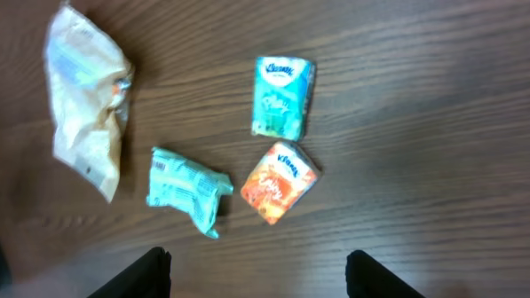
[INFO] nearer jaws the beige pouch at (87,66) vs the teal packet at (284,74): teal packet
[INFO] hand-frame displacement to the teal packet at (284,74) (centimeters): 1.6 to the right, 3.2 up, 20.0 forward
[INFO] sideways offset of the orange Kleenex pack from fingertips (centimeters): 1.6 to the right
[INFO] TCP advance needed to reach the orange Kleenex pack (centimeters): 18.0
